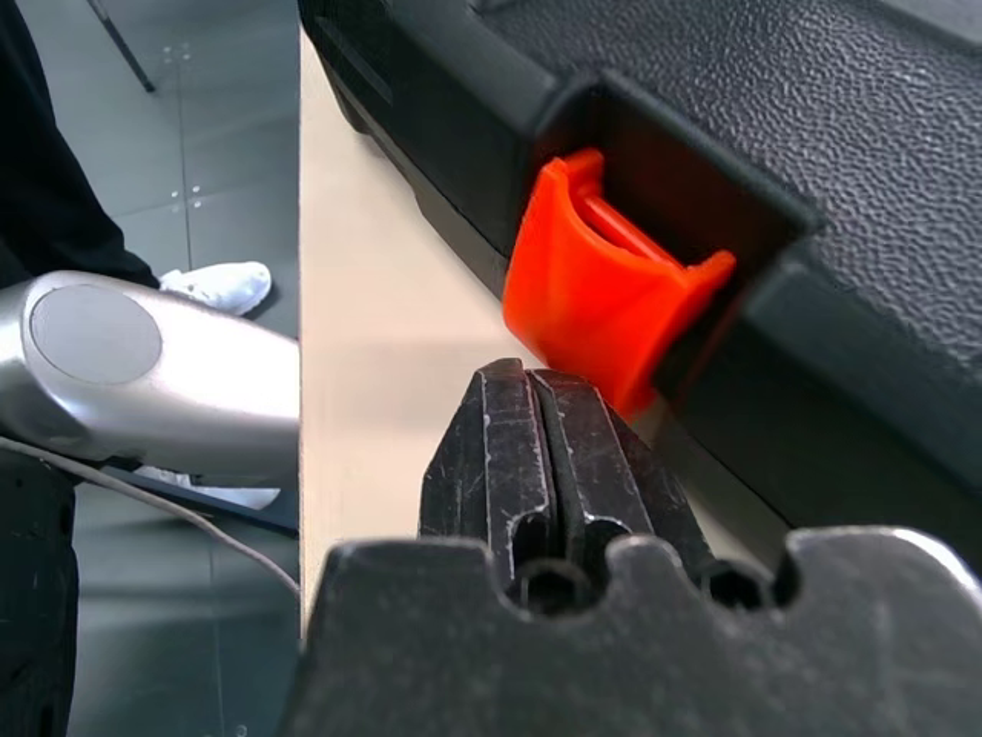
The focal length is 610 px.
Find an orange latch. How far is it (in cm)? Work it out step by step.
Location: (608, 292)
Edges: (522, 223), (682, 332)
Apparent span = √((682 − 522)² + (332 − 223)²) = 194 px
Physical span ≈ 2.7 cm
Distance = focal length × physical span ÷ apparent span = 610 × 2.7 ÷ 194 = 8.5 cm
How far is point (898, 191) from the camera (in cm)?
7.3
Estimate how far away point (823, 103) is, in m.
0.080
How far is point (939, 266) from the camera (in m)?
0.070
